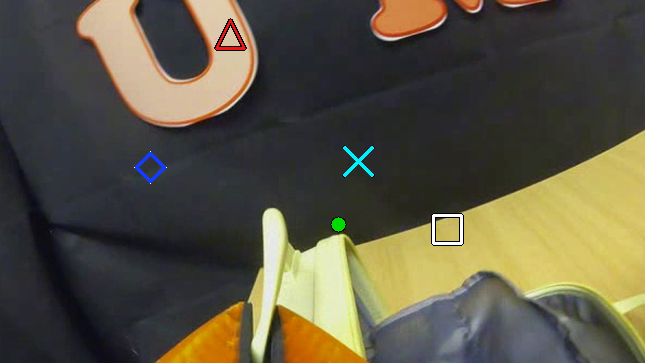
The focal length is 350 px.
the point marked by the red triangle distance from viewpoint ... 50.6 cm
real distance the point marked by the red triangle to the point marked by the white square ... 61.1 cm
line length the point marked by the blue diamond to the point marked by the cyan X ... 40.2 cm
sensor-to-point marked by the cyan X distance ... 64.4 cm
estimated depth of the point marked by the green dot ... 72.0 cm
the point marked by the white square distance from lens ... 71.6 cm
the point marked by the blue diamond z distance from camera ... 61.4 cm
